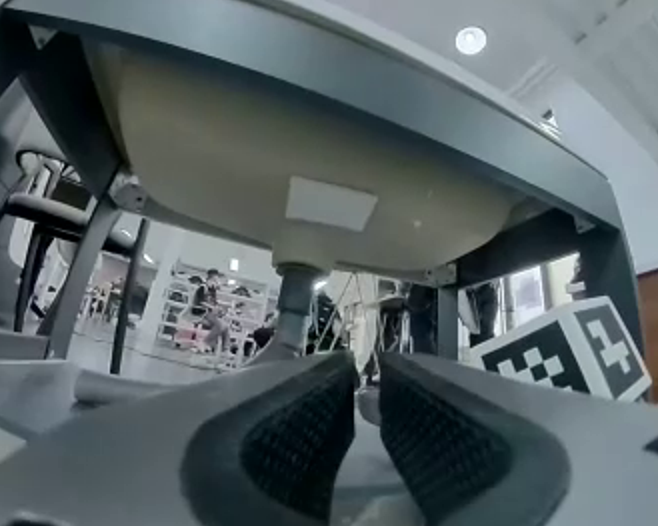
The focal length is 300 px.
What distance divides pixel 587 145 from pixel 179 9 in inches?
183.80

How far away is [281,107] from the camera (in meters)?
0.223

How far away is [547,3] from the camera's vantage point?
52.98 inches

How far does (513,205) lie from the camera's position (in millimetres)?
322

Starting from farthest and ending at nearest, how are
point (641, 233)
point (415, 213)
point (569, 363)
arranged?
1. point (641, 233)
2. point (415, 213)
3. point (569, 363)

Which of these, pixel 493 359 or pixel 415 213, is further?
pixel 415 213

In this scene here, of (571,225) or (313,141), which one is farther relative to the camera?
(571,225)

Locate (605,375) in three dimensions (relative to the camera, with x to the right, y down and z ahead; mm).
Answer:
(138, 64, 117)

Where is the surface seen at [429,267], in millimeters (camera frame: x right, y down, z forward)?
(148, 8, 435)

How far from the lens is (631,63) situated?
1.425 meters

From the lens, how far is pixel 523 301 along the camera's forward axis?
13.958 feet

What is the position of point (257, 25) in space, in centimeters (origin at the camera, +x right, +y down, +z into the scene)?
(-5.6, -16.6, 17.3)

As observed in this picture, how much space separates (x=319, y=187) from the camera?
0.262 m

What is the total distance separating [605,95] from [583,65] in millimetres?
427

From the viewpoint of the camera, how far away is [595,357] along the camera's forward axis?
0.122 metres

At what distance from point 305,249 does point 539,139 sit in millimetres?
275

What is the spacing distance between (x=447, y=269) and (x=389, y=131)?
1.439 ft

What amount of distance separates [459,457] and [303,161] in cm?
23.1

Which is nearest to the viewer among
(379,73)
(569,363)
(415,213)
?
(569,363)

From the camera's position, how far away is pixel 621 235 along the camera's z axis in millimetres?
265

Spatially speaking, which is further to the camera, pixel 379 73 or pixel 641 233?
pixel 641 233

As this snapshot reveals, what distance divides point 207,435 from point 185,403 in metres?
0.017

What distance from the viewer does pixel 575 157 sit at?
26.9cm
